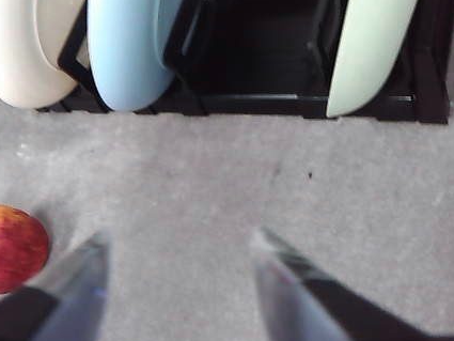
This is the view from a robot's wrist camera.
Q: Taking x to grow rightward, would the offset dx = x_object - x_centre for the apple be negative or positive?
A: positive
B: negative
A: B
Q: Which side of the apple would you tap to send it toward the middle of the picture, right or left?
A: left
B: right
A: A
